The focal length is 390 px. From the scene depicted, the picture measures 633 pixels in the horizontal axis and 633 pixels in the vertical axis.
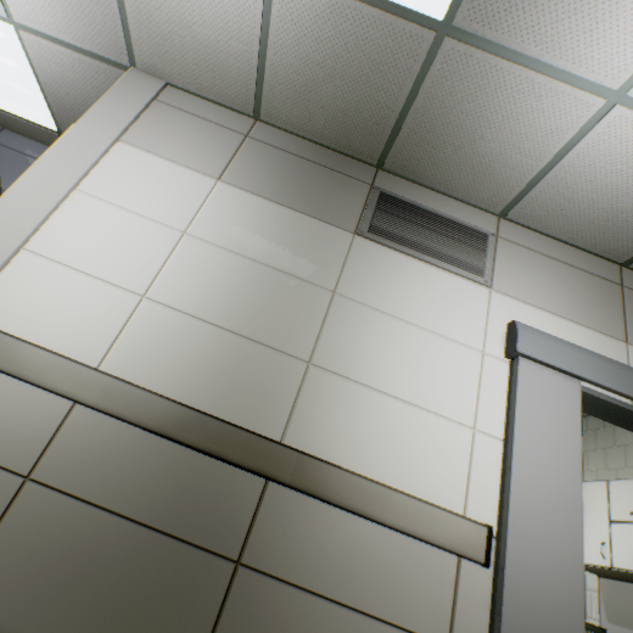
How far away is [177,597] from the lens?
1613 mm

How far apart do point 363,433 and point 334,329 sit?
0.61 meters

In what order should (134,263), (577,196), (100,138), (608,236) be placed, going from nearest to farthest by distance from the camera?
(134,263), (100,138), (577,196), (608,236)

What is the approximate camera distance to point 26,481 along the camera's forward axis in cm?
165

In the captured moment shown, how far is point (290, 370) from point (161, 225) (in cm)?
121

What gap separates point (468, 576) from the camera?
1914mm

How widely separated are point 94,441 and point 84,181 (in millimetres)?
1613

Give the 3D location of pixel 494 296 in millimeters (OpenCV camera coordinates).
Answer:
(1201, -137, 2710)

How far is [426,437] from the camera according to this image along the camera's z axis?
217cm

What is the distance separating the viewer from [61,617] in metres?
1.50

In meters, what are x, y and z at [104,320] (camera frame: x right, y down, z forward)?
(-1.14, 0.02, 2.03)

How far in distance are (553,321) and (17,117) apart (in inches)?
201

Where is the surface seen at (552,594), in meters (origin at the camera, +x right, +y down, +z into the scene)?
(1.09, 1.29, 1.89)

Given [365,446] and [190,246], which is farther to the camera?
[190,246]

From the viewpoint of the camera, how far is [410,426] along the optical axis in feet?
7.13

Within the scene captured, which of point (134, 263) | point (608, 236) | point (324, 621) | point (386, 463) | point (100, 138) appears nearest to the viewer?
point (324, 621)

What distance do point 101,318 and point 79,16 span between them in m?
2.27

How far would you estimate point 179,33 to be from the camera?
2.54 m

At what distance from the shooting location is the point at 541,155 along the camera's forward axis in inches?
101

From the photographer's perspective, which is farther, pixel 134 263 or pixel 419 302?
pixel 419 302

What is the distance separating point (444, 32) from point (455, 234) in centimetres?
124

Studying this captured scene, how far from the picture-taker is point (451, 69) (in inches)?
89.9

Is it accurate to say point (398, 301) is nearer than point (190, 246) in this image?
No
